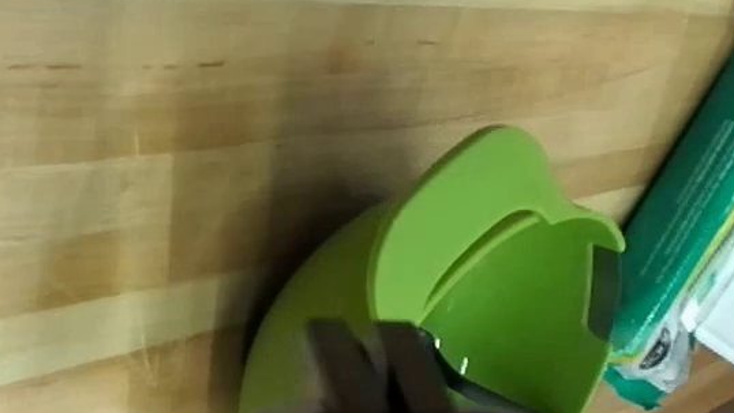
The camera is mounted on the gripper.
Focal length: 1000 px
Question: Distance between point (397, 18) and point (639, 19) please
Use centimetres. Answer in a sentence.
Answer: Measured in 3D, the distance from point (397, 18) to point (639, 19) is 20.5 centimetres.

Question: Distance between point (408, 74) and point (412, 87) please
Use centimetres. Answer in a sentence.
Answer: Measured in 3D, the distance from point (408, 74) to point (412, 87) is 0.9 centimetres.

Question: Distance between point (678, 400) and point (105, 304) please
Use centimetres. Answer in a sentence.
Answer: Measured in 3D, the distance from point (678, 400) to point (105, 304) is 70.3 centimetres.

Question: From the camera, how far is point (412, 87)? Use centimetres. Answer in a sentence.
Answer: Seen from the camera, point (412, 87) lies at a depth of 42.6 centimetres.

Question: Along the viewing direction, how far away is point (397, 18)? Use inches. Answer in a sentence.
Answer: The estimated depth of point (397, 18) from the camera is 15.7 inches.

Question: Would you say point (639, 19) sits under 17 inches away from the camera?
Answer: No

